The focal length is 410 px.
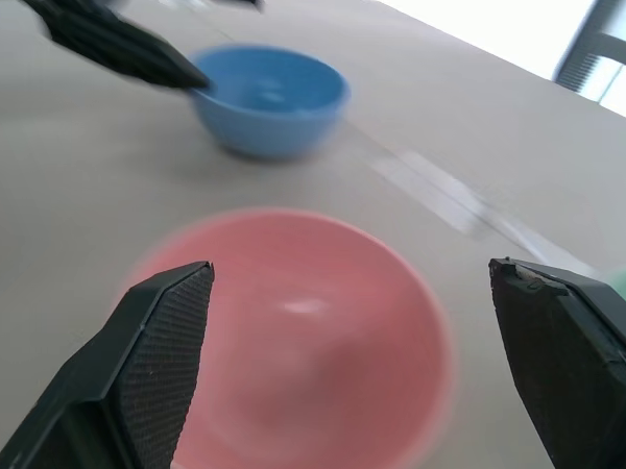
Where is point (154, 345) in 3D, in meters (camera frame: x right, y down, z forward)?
(-0.026, 0.018, 0.069)

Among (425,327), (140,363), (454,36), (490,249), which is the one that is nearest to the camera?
(140,363)

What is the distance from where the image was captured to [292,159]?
1.133ft

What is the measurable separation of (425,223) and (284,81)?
0.180m

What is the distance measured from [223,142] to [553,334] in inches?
11.01

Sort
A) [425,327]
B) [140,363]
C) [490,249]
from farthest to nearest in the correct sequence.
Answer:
[490,249] → [425,327] → [140,363]

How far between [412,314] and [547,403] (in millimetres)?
129

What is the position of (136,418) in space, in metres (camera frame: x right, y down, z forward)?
(-0.027, 0.028, 0.062)

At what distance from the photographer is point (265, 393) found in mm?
199

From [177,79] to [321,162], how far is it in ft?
0.509

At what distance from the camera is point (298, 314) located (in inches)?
9.10

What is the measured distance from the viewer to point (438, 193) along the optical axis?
0.350m

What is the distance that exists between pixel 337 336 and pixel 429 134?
27.5cm

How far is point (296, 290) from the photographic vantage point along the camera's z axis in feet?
0.763

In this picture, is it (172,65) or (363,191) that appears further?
(363,191)

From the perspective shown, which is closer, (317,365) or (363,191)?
(317,365)

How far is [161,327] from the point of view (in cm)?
7.1

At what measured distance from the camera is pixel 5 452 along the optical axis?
53 millimetres

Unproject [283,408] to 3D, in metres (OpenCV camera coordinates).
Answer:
(-0.014, 0.082, 0.195)

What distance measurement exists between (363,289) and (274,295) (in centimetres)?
4.9

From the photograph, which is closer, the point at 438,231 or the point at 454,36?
the point at 438,231

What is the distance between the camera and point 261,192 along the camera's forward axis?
307 millimetres

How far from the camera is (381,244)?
0.702ft
